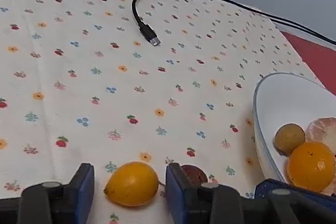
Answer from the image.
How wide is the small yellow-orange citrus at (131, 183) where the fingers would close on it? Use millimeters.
roughly 26 mm

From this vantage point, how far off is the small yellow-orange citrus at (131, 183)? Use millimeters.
Estimated at 165 mm.

